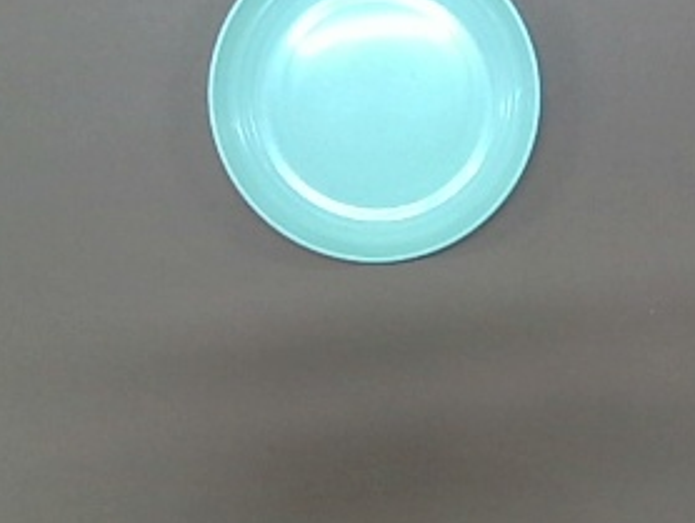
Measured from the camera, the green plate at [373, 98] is 23.4 inches away.
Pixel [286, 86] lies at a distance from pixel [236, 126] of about 1.6 inches.
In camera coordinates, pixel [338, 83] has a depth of 23.4 inches.
